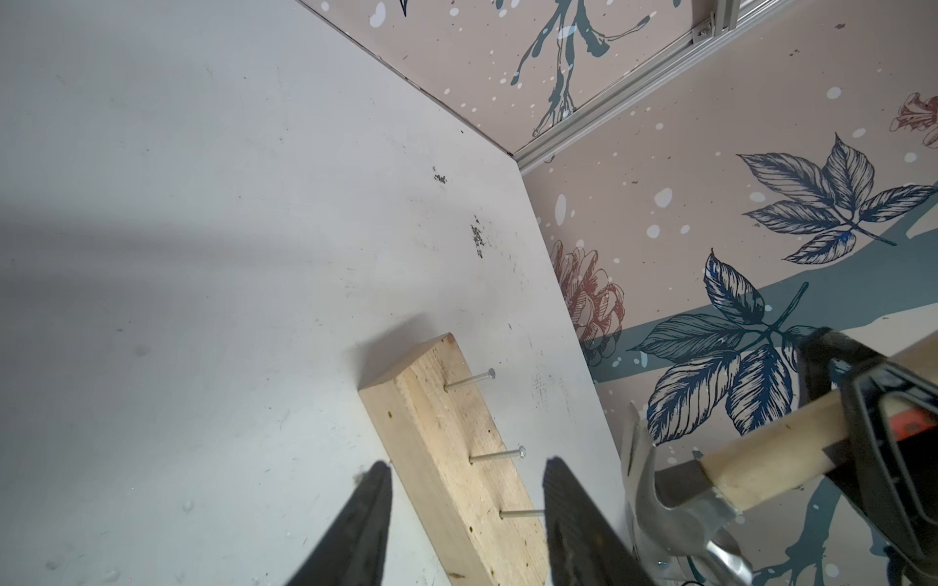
Looking at the gripper, is the wooden block at (441,456) off to its left or its right? Answer in a sentence.
With respect to the fingers, the wooden block at (441,456) is located on the left.
how far ahead along the gripper direction is the wooden block at (441,456)
Give it in cm. Roughly is fine. Answer in a sentence.
The along-axis distance from the fingertips to the wooden block at (441,456) works out to 9 cm.
